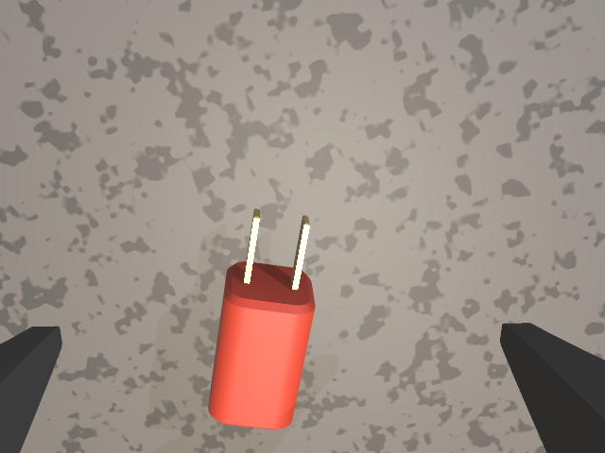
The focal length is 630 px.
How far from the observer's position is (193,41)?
0.509 ft

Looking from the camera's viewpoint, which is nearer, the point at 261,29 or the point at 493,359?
the point at 261,29

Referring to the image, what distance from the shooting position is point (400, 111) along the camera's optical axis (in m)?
0.17

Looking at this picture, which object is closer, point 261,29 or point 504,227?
point 261,29

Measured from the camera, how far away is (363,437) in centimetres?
20.3

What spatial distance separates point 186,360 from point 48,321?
0.138ft

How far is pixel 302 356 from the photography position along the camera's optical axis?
0.16 metres

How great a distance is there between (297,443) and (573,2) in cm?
14.9

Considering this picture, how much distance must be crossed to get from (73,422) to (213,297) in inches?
2.50

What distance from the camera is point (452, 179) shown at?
173 millimetres

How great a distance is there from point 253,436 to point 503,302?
8.8cm

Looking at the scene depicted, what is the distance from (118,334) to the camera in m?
0.18

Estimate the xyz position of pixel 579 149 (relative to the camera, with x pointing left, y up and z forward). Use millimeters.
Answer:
(-73, 20, 172)

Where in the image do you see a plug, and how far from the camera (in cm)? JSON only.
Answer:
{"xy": [262, 339], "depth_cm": 15.8}

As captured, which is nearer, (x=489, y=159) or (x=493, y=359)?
(x=489, y=159)

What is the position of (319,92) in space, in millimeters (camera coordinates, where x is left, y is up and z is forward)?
(-4, 34, 162)

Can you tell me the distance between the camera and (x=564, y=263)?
0.605 ft

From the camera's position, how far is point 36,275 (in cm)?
17.6
